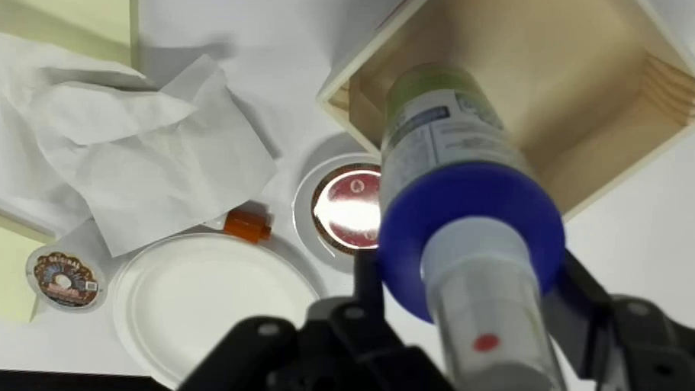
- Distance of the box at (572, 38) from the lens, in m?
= 0.299
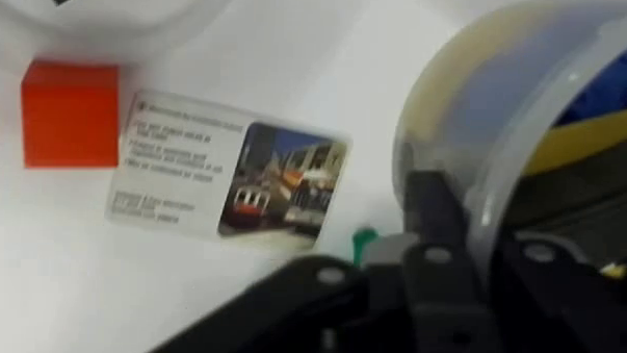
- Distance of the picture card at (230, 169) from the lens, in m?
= 0.293
